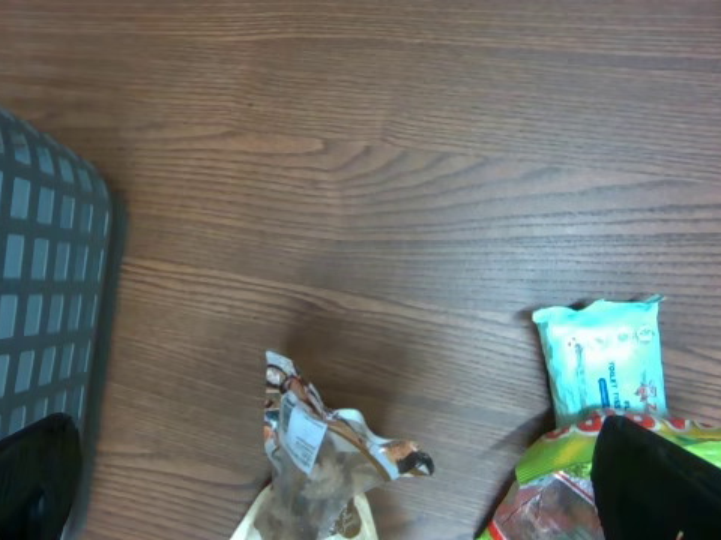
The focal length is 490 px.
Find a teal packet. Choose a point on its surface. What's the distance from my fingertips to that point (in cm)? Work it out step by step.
Where the fingertips would meet: at (325, 444), depth ~ 9.5 cm
Teal packet: at (600, 338), depth ~ 32.5 cm
Forward = object depth - fingertip depth = 32.5 - 9.5 = 23.0 cm
Right of the fingertips ~ 18.2 cm
Down from the fingertips ~ 1.1 cm
Total distance = sqrt(forward**2 + right**2 + down**2) = sqrt(23.0**2 + 18.2**2 + 1.1**2) = 29.4 cm
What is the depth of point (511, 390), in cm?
36.6
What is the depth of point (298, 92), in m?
0.409
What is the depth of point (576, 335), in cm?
32.7
